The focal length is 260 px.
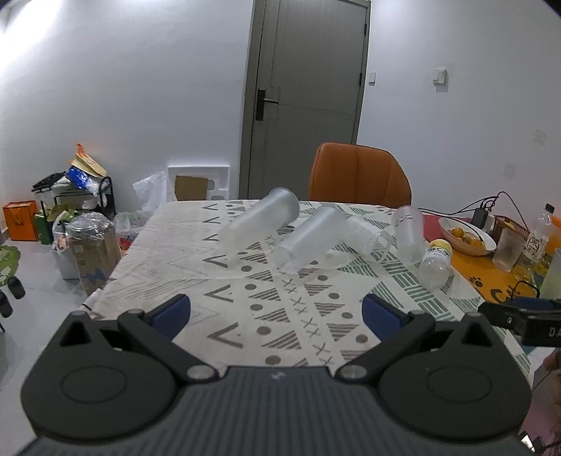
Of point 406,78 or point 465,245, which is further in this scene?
point 406,78

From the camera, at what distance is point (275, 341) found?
1.005ft

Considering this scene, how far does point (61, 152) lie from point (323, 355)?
2.22 meters

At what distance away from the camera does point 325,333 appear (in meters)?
0.32

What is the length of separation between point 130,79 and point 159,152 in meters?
0.60

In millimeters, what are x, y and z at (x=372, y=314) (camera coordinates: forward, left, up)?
(125, -50, -42)

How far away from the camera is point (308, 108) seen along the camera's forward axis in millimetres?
1738

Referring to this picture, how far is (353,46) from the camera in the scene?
61.05 inches

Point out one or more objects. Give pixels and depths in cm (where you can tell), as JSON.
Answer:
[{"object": "tall frosted cup", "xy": [261, 219], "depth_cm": 49.2}, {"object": "patterned tablecloth", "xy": [280, 309], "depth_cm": 36.0}, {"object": "clear cup", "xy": [368, 235]}, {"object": "orange chair", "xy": [357, 175], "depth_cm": 102.2}]

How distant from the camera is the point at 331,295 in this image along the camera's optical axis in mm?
395

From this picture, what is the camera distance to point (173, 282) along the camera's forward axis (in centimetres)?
38.0

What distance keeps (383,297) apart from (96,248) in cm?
132.6

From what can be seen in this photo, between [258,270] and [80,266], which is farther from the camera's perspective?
[80,266]

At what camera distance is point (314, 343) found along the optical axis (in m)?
0.31

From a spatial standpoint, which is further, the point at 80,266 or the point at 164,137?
the point at 164,137

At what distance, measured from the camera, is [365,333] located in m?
0.33

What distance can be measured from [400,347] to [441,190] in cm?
131.5

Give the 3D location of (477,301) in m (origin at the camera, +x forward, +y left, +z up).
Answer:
(0.381, -0.386, -0.130)
